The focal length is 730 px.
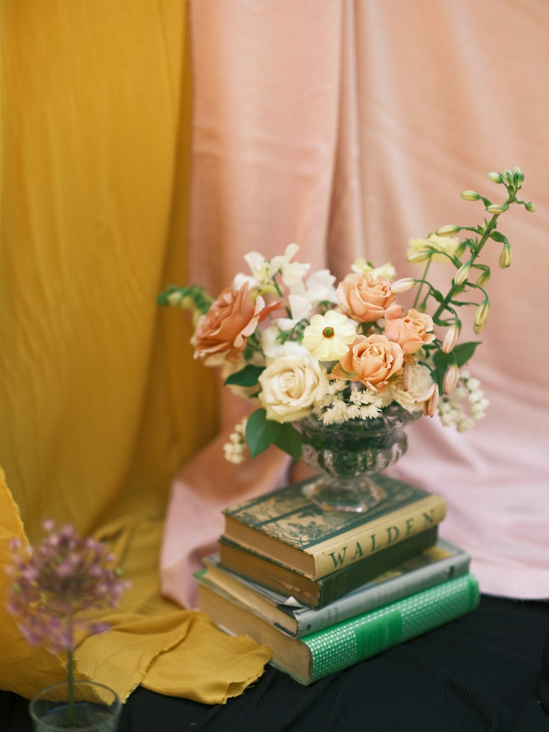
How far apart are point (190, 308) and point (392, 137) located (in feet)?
1.52

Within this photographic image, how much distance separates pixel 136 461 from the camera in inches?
53.4

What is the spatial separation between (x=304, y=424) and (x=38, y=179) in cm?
56

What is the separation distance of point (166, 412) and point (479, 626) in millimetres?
649

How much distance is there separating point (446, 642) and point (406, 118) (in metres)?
0.86

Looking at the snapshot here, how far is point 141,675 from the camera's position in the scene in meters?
0.93

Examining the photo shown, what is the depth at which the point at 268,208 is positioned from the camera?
1.25 meters

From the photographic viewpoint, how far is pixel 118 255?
1209mm

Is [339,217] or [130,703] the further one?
[339,217]

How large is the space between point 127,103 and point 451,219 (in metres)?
0.59

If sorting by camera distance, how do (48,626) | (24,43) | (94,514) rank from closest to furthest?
1. (48,626)
2. (24,43)
3. (94,514)

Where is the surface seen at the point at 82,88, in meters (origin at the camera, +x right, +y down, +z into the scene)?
(-0.29, -0.42, 1.12)

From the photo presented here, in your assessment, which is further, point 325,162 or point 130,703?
point 325,162

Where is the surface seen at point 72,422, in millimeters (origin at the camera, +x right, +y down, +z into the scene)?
(-340, 95, 1230)

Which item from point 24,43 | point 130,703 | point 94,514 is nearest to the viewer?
point 130,703

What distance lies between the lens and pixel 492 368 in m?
1.34

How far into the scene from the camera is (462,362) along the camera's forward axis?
1.00m

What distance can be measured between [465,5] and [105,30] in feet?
1.96

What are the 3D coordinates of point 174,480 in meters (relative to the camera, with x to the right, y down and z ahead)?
(-0.18, 0.21, 1.34)

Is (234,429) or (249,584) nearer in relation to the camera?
(249,584)

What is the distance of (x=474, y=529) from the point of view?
4.12 ft

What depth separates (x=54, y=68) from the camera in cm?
109

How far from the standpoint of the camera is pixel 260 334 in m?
1.01
